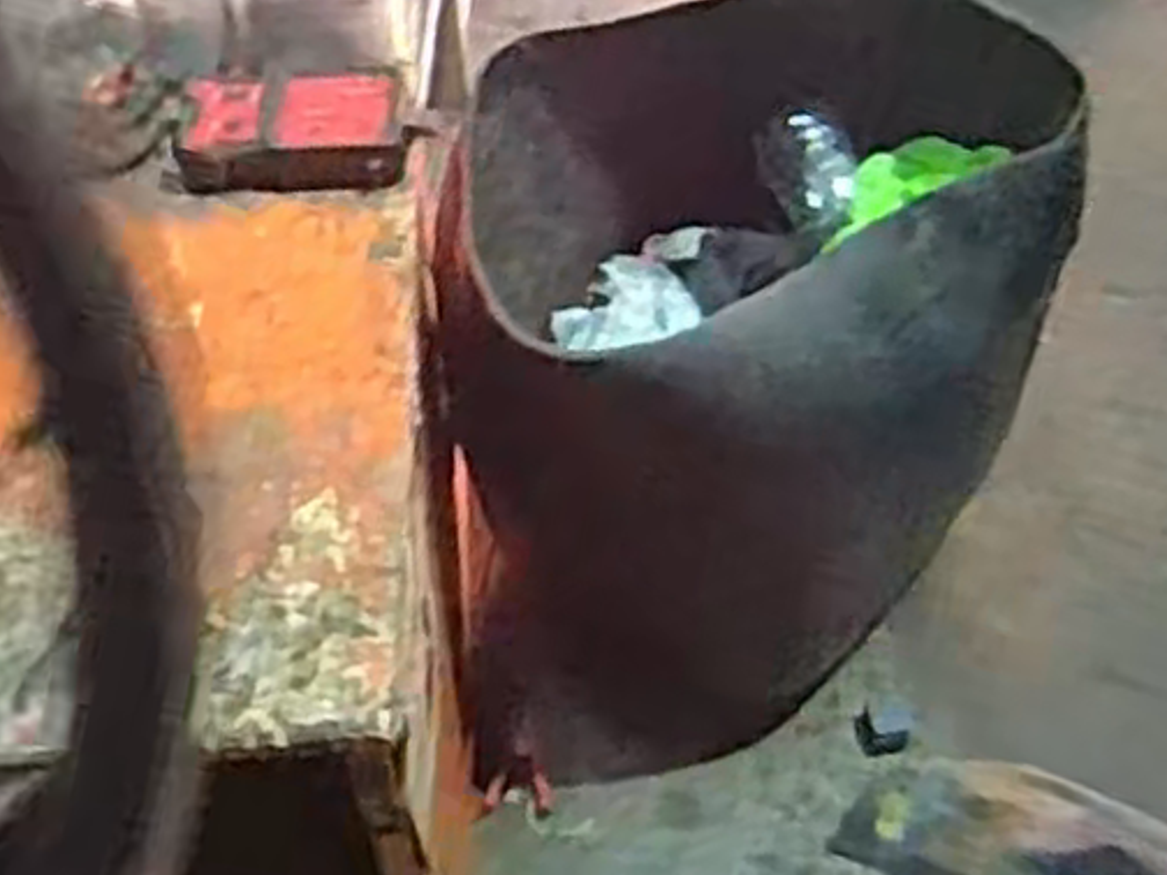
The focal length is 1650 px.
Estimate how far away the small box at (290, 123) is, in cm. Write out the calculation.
Edges: (172, 144), (407, 134)
Physical span ≈ 11.3 cm
Apparent span = √((407 - 172)² + (144 - 134)²) = 235 px
Depth = focal length × physical span / apparent span = 1650 × 11.3 / 235 = 79.3 cm
